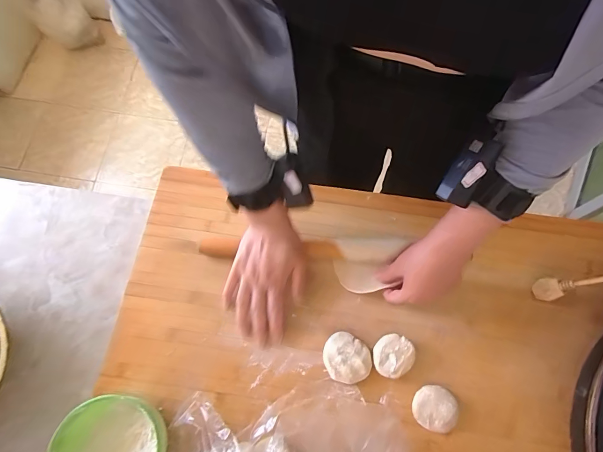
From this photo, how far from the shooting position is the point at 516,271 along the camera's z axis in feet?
1.707

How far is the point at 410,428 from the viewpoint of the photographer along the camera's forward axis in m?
0.447

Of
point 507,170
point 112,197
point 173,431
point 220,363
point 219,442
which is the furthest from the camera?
point 112,197

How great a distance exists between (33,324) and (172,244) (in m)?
0.233

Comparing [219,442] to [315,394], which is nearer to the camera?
[219,442]

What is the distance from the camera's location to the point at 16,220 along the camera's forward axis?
0.645 m

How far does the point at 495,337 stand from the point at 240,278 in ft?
1.222

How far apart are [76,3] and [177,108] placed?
1783 millimetres

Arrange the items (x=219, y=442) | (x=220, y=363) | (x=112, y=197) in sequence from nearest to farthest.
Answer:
1. (x=219, y=442)
2. (x=220, y=363)
3. (x=112, y=197)

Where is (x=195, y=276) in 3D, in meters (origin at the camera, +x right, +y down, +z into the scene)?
(-0.155, 0.077, 0.551)

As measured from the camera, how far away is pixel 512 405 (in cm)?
44.9

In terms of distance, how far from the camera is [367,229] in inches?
22.04

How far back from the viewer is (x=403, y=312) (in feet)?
1.663

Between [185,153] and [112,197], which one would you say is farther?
[185,153]

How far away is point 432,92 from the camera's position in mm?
564

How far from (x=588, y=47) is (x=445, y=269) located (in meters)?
0.286

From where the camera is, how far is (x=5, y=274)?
0.596m

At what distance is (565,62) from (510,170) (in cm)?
13.8

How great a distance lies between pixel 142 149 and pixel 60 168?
372 mm

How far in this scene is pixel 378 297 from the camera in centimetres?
51.8

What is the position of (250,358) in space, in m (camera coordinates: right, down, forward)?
(-0.069, 0.186, 0.503)

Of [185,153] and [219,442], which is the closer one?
[219,442]

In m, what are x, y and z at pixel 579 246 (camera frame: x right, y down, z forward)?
(0.436, 0.032, 0.521)
